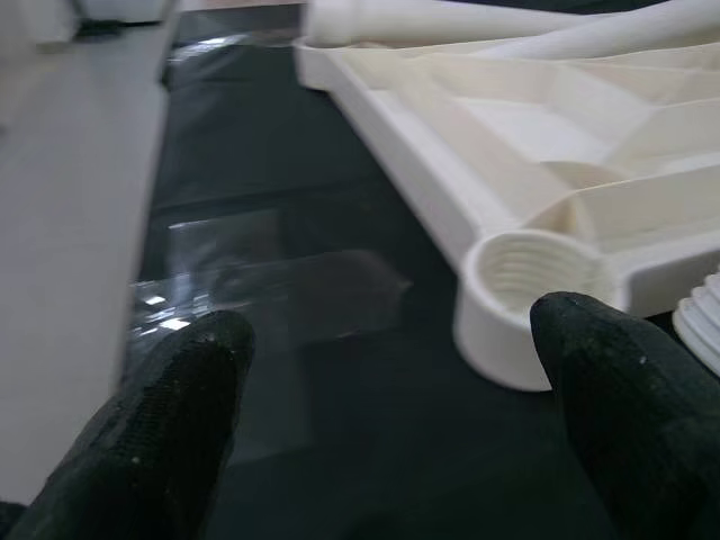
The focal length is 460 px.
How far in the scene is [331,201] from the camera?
0.937 feet

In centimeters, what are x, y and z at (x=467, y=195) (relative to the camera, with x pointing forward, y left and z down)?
(24.3, -5.5, -4.0)

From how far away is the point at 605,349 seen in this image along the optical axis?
0.07m

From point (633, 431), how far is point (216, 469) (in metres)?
0.07

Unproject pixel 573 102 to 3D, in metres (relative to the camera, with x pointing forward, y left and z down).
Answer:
(0.360, -0.166, -0.132)

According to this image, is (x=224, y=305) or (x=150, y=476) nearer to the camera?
(x=150, y=476)

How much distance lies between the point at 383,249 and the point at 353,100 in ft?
0.52

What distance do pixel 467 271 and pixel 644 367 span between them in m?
0.12

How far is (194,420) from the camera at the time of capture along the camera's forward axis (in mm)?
71

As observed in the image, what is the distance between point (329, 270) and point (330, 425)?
87 millimetres

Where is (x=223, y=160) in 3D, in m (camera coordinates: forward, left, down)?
(0.330, 0.100, -0.079)

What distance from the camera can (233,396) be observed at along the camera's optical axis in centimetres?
8.5

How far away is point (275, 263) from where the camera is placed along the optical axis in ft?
0.80

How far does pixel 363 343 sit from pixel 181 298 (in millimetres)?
95

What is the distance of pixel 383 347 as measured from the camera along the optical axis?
0.20 meters

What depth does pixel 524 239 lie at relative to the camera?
19.0cm

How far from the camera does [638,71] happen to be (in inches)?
14.93

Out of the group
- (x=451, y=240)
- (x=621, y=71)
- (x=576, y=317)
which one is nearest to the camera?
(x=576, y=317)

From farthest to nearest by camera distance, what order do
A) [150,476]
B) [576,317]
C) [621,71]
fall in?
1. [621,71]
2. [576,317]
3. [150,476]

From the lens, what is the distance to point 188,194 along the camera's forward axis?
29.7cm

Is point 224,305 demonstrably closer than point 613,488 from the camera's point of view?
No

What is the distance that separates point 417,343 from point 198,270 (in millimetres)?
123

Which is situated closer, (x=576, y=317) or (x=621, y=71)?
(x=576, y=317)
